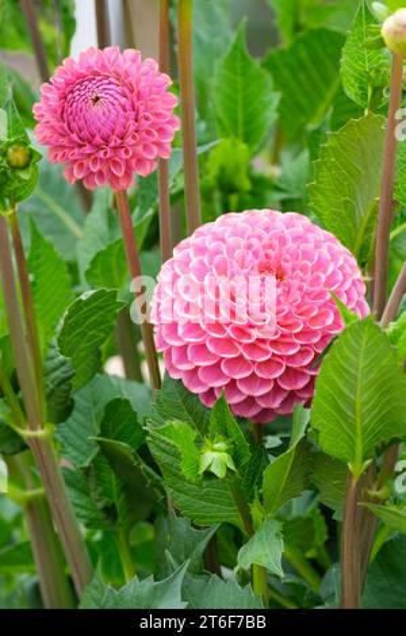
In the real world, how wide is the layered petal rosette at pixel [255, 310]? 0.094 m
How far should the jaws open to grab the green stem at pixel [27, 302]? 0.005 m
From where this photo was taken, how far away is the dahlia leaf at pixel [349, 183]? 0.861 m
What's the distance from my viewpoint to the layered petal rosette at pixel [255, 310]? 0.793 m
